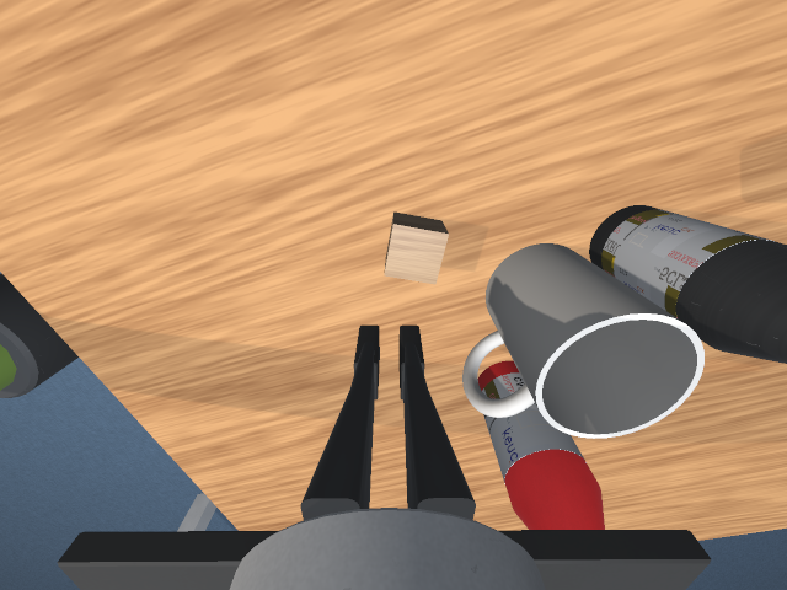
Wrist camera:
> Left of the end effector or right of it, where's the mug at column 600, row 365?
right
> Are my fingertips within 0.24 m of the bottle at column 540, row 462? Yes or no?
Yes
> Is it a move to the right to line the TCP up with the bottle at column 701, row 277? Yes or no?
Yes
